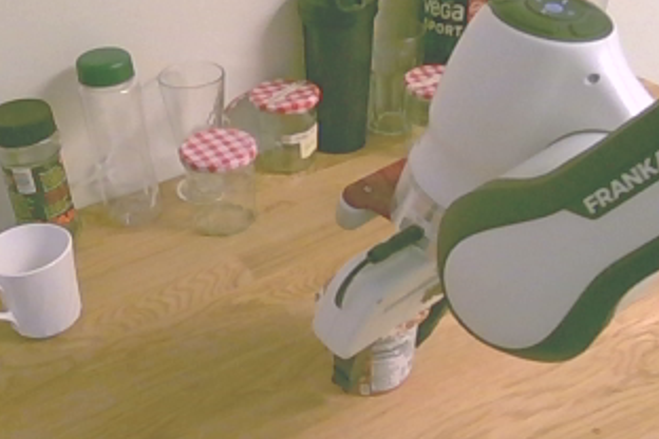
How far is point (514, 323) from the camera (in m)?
0.41
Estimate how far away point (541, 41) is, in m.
0.44
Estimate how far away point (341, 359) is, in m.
0.67
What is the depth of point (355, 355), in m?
0.64
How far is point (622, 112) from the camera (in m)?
0.45
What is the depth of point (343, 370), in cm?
67.5
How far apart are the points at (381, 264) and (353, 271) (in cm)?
2.5
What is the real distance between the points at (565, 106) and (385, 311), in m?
0.19
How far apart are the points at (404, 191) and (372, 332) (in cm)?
10.3
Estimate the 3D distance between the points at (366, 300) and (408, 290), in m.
0.05
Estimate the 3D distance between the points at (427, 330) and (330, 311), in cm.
17.9
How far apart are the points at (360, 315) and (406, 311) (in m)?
0.07
